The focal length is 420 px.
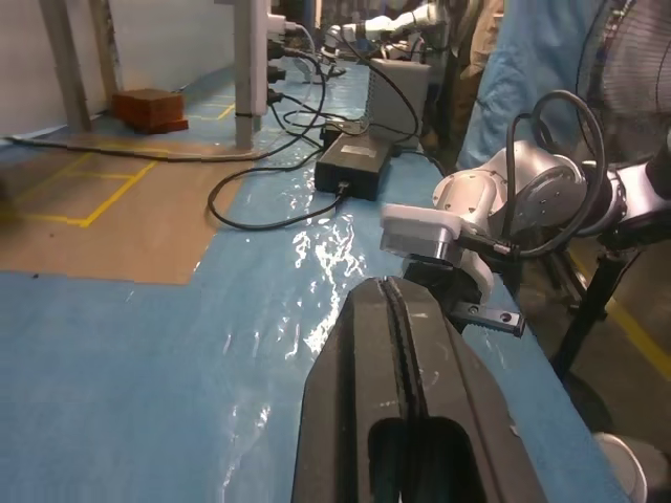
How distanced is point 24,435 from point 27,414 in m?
0.018

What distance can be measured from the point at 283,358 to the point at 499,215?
0.206 m

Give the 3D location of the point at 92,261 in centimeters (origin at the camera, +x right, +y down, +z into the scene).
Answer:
(-26.2, 0.6, 43.5)

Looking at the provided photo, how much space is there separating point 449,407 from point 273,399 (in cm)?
27.3

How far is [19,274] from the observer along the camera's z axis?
406mm

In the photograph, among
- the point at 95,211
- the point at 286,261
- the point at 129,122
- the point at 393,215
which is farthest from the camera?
the point at 129,122

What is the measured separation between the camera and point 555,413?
0.316 m

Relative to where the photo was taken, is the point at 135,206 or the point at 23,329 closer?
the point at 23,329

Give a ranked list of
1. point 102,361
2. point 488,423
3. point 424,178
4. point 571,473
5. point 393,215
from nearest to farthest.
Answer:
point 488,423
point 393,215
point 571,473
point 102,361
point 424,178

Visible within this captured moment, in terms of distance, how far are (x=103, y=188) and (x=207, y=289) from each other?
294mm

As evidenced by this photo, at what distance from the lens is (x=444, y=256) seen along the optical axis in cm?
23.5

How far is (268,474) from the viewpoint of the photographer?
262 mm

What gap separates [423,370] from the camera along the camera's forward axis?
0.217 ft

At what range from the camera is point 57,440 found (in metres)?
0.266

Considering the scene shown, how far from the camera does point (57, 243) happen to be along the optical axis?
0.457m

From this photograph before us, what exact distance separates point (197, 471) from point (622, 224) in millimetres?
383

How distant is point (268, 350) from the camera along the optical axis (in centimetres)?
35.4

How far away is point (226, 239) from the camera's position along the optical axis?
49.5 cm

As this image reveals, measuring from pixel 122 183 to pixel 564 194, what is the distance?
57.1 centimetres

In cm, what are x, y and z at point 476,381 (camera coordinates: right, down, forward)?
(2.3, 2.1, 6.7)

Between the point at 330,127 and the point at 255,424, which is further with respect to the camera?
the point at 330,127

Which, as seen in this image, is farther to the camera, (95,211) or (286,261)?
(95,211)

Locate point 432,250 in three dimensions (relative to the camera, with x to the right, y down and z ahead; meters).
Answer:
(0.054, -0.003, 0.235)
